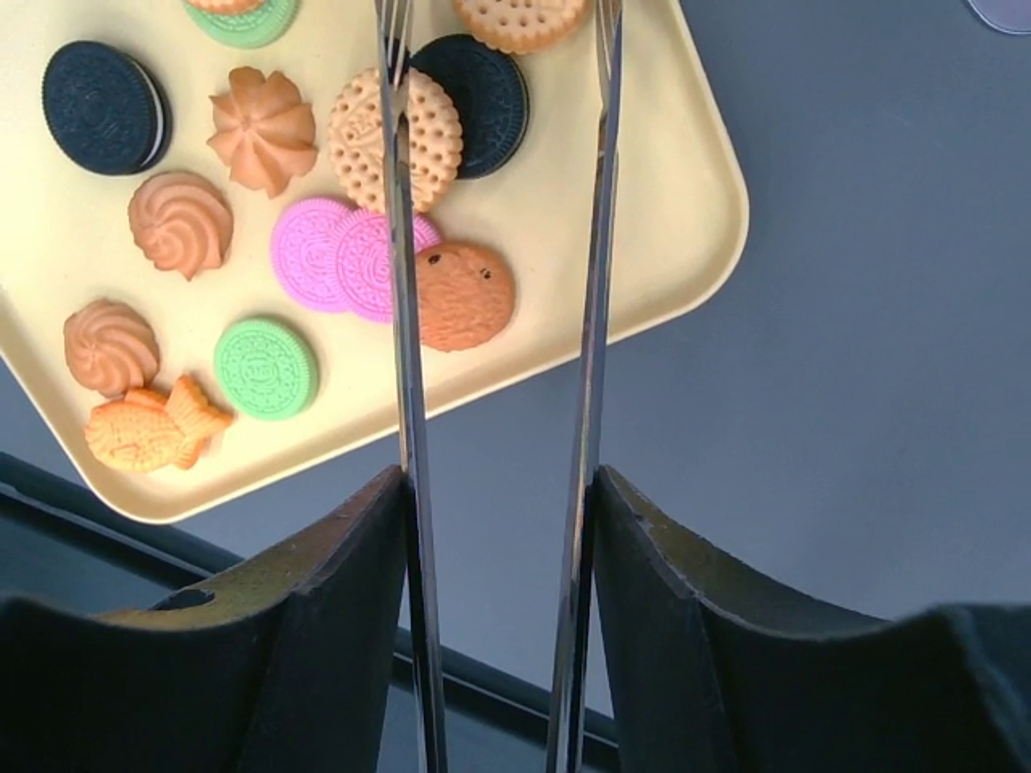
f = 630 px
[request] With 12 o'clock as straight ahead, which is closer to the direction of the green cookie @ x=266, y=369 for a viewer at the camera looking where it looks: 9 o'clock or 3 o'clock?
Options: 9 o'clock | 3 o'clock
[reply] 9 o'clock
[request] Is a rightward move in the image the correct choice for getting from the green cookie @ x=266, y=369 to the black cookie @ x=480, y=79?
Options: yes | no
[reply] yes
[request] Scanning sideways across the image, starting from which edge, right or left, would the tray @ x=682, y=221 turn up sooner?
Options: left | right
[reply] right
